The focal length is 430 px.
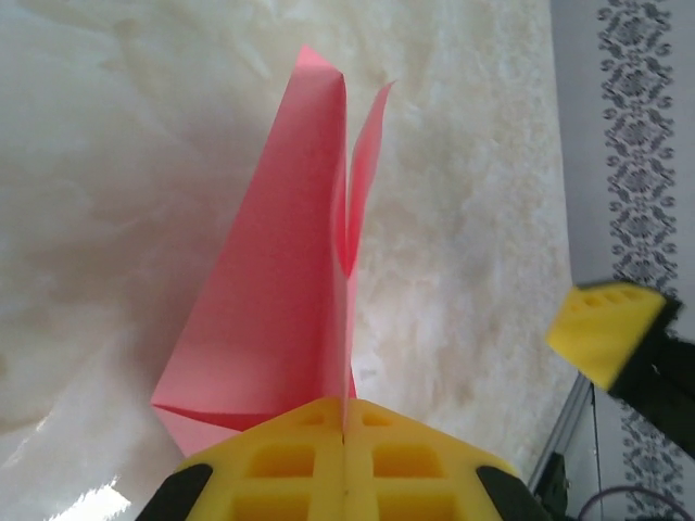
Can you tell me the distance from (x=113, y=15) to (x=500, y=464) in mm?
147

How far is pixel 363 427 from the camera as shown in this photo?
0.076 meters

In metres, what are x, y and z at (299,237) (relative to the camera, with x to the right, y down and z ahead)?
(-0.013, -0.009, 0.139)

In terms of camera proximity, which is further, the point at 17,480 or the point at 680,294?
the point at 680,294

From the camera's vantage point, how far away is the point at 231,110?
0.152 metres

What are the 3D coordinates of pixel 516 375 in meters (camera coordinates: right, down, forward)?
(0.158, 0.100, 0.382)

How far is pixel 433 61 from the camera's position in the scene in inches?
10.58

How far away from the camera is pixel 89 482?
0.381 feet

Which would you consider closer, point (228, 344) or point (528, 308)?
point (228, 344)

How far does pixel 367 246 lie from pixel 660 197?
0.505 metres

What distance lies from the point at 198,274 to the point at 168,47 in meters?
0.073

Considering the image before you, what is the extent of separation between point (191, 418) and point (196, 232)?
59mm

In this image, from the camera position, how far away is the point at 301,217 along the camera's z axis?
0.140m

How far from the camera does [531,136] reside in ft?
1.390

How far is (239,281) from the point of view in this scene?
0.446 ft

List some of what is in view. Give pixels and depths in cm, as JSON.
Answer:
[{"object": "pink paper", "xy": [277, 294], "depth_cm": 13.7}]

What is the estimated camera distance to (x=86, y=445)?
116 mm

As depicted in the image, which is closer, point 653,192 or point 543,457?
point 543,457
